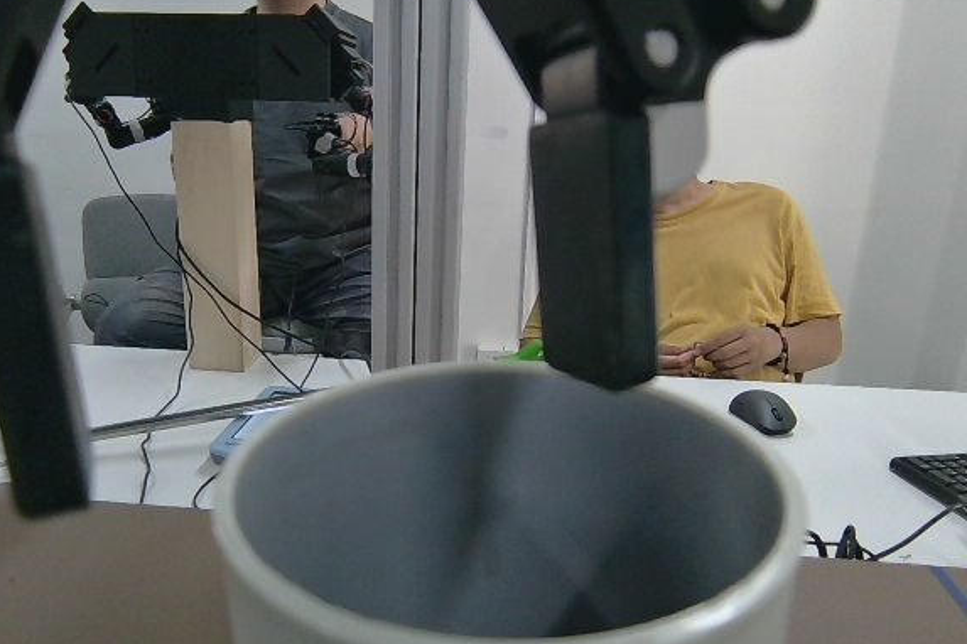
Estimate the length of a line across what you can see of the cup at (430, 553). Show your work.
Actual size: about 7.9 cm
Opposite edges: (223, 553), (799, 553)
Size in pixels = 799 - 223 = 576 px
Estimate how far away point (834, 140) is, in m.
2.324
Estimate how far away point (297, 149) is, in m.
1.558
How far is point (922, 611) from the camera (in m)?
0.548
